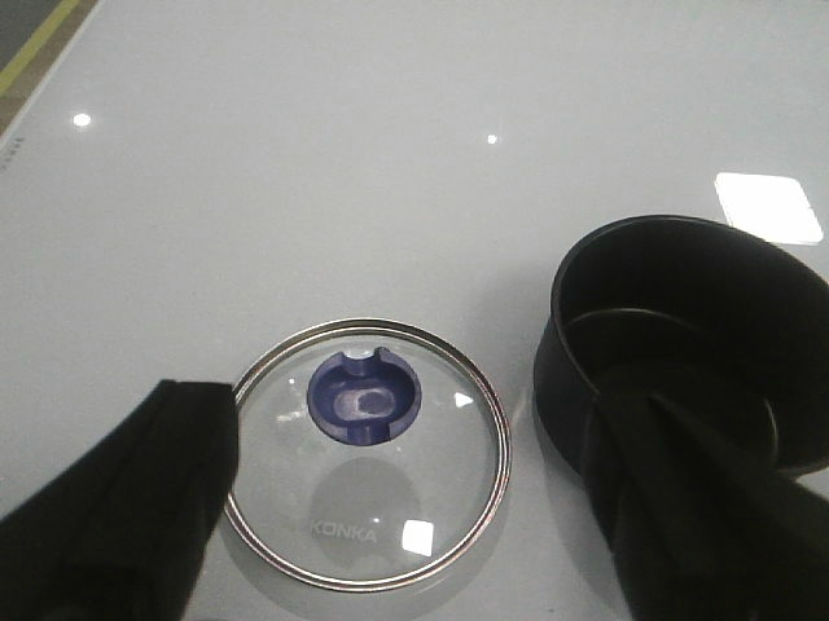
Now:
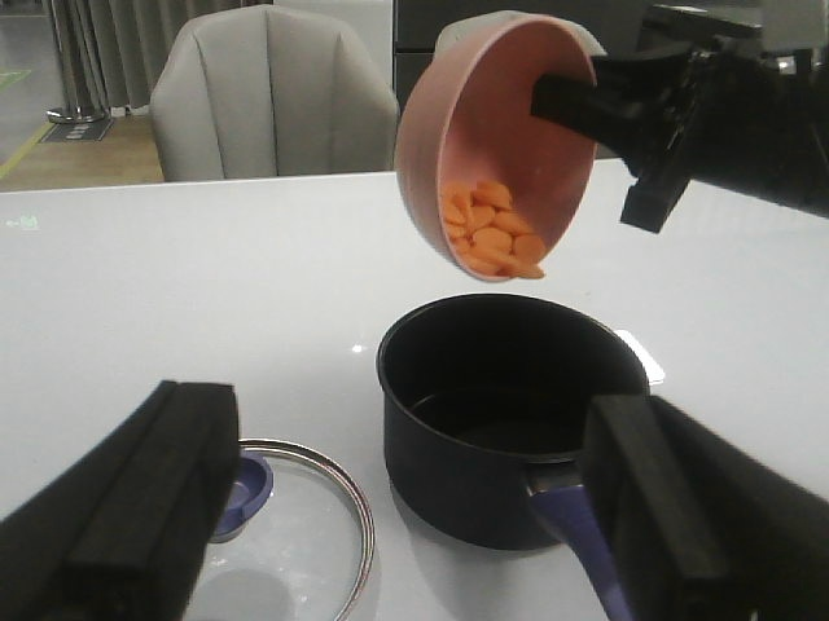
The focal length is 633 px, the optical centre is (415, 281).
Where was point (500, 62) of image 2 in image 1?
out of view
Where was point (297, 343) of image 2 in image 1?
[460, 212]
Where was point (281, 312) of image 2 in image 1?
[448, 168]
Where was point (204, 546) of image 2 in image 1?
on the gripper
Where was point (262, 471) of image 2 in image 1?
[413, 386]
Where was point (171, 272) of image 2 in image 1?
[338, 93]
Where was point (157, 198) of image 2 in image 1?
out of view
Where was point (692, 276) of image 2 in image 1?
out of view
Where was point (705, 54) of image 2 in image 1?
out of view
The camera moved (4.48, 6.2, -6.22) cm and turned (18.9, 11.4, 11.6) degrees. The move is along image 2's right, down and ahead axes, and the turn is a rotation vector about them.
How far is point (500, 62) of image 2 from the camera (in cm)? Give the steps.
In image 1: out of view, so can't triangulate
Depth ≈ 33.9 cm
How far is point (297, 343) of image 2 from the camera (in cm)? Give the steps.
In image 1: (460, 212)
Lens distortion: small
With the camera's turn undone = (460, 212) rotated by (-18.9, -11.4, -11.6) degrees = (339, 428)
Shift in y = 428 - 343 = 85 px
Pixels from centre = 428 - 281 = 147 px
Depth = (focal length × move down - pixels from centre × move ahead) / shift = (633 × 6.2 - 147 × (-6.22)) / 85 = (3924.6 - (-914.34)) / 85 = 4838.94 / 85 = 56.9 cm
